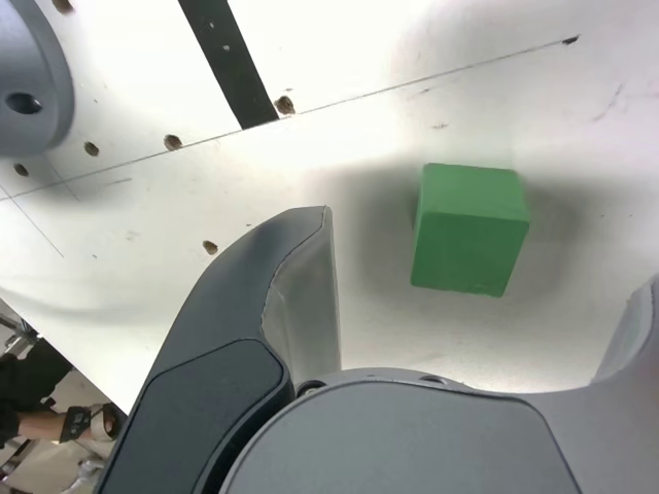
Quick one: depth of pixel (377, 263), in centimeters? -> 22.4 cm.
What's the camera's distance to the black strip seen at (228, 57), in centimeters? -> 17.0 cm.
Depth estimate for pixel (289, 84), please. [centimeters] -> 17.2 cm.
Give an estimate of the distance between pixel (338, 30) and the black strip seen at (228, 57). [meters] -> 0.049 m.
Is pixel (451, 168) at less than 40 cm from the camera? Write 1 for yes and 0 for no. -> 1
